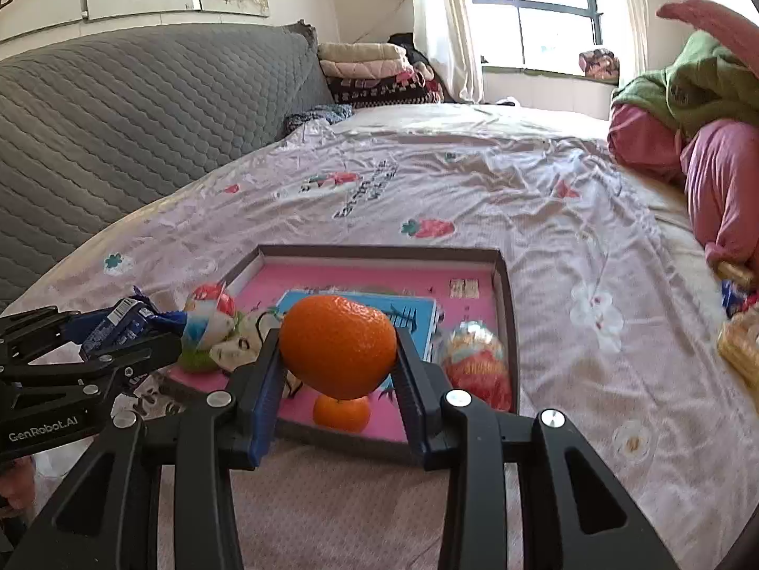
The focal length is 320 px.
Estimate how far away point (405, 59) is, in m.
1.657
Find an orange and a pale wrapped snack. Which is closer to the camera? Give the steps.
Orange: pixel (338, 346), depth: about 9.4 cm
Pale wrapped snack: pixel (243, 344), depth: about 22.5 cm
Comparison: 9.4 < 22.5
Closer: orange
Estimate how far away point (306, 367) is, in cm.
9.8
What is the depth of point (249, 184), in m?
0.701
